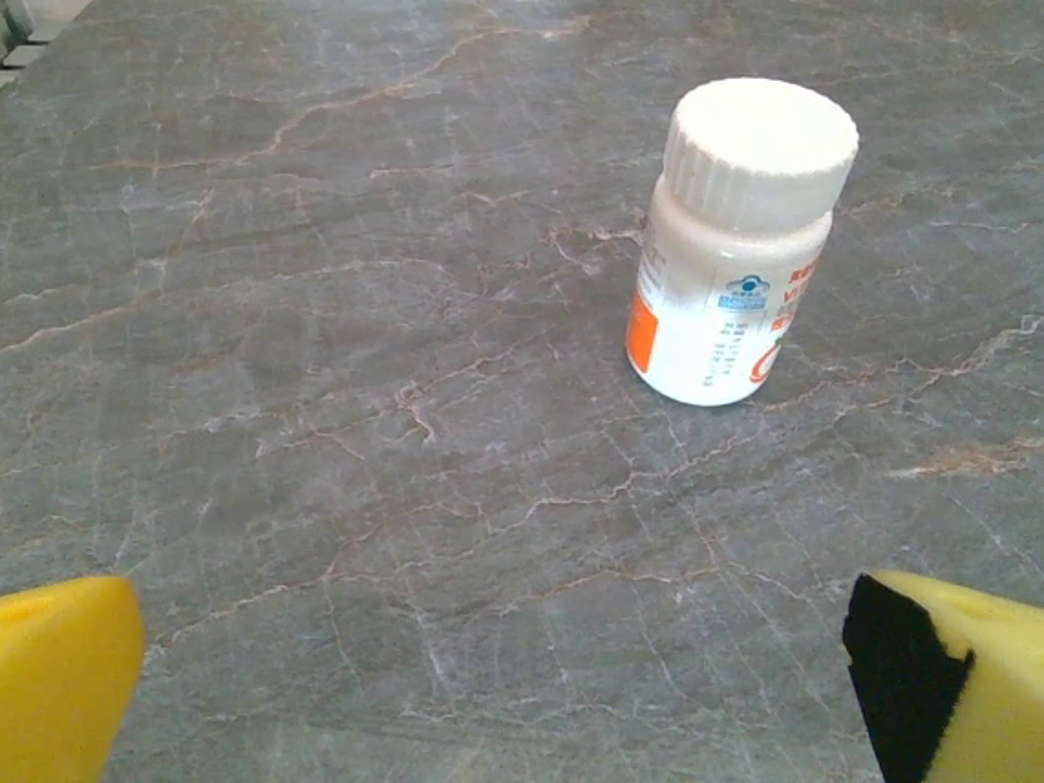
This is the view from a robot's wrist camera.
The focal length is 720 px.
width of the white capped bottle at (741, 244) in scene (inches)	1.6
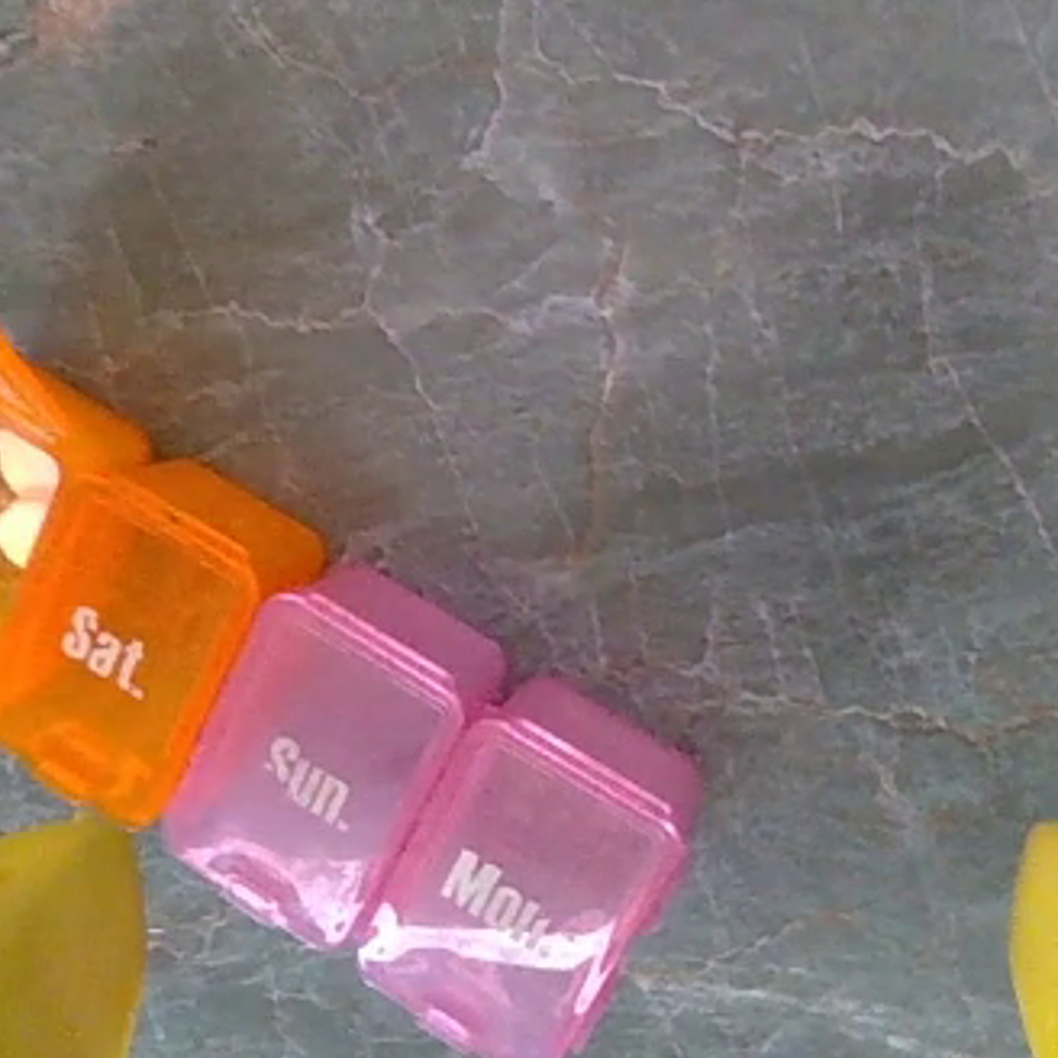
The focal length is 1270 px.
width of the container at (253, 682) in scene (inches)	1.1
